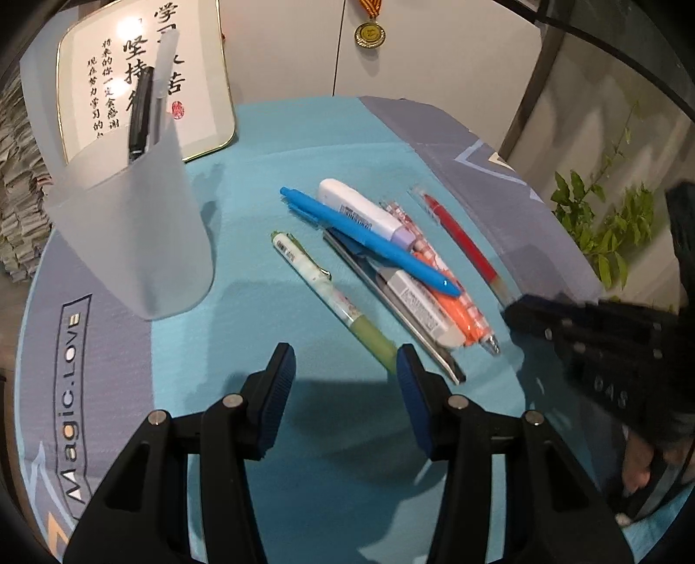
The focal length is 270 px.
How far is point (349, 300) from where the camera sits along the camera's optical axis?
0.15 metres

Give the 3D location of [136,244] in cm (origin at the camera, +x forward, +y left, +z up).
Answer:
(8.5, 9.0, 1.7)

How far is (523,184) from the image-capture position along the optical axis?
0.886 feet

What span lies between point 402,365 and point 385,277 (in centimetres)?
6.0

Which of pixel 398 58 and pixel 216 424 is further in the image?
pixel 398 58

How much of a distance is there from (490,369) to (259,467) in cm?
13.6

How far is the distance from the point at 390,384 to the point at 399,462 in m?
0.04

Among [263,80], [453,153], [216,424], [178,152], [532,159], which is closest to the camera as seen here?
[216,424]

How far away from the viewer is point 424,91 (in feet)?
1.64

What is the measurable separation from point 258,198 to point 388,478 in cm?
20.2

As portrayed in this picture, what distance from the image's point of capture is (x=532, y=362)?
0.14m

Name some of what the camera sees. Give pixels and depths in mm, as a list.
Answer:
- blue pen [369,241]: 158 mm
- frosted pen cup [130,234]: 79 mm
- white-and-purple highlighter [365,214]: 163 mm
- green pen [329,294]: 148 mm
- orange marker [451,307]: 146 mm
- eraser [418,305]: 143 mm

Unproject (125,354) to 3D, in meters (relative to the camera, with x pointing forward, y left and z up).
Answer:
(0.112, 0.133, -0.042)

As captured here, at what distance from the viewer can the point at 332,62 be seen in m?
0.41

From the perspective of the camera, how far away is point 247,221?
17.7 centimetres

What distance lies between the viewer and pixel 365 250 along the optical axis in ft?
0.54

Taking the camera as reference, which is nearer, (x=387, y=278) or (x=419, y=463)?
(x=419, y=463)

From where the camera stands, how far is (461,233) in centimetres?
19.1
